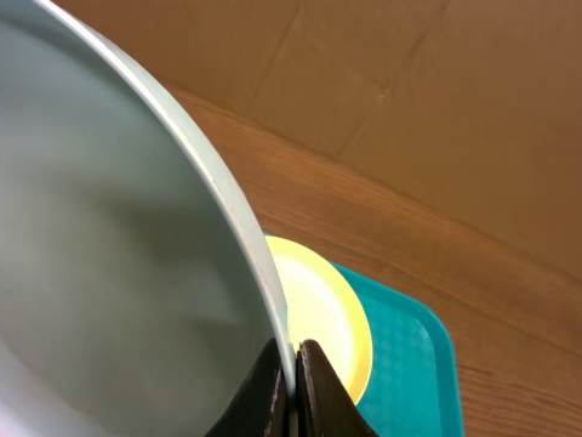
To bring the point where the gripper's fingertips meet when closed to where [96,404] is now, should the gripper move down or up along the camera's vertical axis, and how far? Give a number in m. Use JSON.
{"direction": "down", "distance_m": 0.033}

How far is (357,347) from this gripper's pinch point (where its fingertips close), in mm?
306

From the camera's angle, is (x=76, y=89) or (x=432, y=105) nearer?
(x=76, y=89)

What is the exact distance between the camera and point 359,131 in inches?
21.88

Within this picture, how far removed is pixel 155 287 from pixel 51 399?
75 mm

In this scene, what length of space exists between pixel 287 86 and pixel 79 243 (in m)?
0.44

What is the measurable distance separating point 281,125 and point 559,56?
0.35m

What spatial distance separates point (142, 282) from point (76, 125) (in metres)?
0.05

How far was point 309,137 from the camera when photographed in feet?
1.87

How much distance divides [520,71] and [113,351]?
0.53 meters

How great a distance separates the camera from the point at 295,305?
0.39m

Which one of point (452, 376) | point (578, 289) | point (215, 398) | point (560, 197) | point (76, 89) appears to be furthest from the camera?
point (578, 289)

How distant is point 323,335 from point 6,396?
27.4 centimetres

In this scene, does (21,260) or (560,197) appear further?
(560,197)

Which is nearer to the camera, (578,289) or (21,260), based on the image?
(21,260)

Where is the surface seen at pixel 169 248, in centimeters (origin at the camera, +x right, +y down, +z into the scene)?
(-3.4, 0.8, 11.0)

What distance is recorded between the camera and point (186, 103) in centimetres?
52.1

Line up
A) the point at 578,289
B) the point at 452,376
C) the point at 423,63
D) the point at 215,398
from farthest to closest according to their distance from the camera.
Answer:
1. the point at 578,289
2. the point at 423,63
3. the point at 452,376
4. the point at 215,398

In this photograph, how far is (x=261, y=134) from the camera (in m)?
0.55

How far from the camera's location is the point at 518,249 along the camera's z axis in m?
0.67

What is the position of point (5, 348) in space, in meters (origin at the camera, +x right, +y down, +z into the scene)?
(-0.109, 0.050, 0.149)

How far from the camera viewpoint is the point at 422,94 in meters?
0.51

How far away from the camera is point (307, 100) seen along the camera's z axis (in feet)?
1.74

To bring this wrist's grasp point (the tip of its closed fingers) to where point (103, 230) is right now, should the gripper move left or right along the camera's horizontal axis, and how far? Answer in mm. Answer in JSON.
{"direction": "left", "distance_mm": 56}

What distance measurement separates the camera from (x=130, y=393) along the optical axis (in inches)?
5.34

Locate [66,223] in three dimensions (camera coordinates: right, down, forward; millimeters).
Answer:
(-69, 2, 121)

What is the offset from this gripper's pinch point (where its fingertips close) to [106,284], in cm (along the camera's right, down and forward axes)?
(-5.9, -1.3, 3.1)
